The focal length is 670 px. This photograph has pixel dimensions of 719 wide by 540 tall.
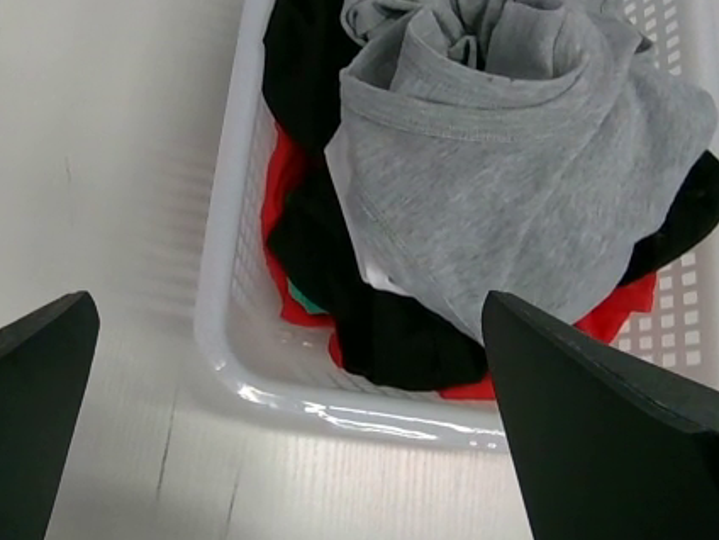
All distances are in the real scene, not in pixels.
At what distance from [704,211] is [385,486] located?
0.222m

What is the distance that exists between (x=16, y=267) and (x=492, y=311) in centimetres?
31.4

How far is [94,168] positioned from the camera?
0.391 meters

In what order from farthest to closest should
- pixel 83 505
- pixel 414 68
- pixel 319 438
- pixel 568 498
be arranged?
pixel 319 438 > pixel 83 505 > pixel 414 68 > pixel 568 498

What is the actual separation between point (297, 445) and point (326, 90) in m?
0.197

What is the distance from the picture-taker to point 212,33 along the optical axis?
43.1 centimetres

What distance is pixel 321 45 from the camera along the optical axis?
0.320 meters

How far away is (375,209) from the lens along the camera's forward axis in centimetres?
28.0

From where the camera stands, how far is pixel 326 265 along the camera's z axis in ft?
1.111

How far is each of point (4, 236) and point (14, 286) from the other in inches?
1.20

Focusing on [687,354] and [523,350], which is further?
[687,354]

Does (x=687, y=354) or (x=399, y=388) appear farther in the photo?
(x=687, y=354)

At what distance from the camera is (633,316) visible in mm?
387

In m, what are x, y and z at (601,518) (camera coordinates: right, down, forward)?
(0.034, 0.035, 0.099)

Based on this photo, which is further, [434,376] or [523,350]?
[434,376]

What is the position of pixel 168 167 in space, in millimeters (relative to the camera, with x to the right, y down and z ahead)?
(-119, -64, 402)

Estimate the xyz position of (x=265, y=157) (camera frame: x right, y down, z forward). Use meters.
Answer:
(-0.051, -0.061, 0.355)

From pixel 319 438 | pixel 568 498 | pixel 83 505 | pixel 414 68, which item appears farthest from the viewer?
pixel 319 438

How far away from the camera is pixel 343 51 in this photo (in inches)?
12.81

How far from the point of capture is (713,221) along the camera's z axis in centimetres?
34.4

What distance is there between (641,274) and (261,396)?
0.650 feet

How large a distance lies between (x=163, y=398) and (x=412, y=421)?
0.497 ft

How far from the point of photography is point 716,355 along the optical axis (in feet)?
1.121
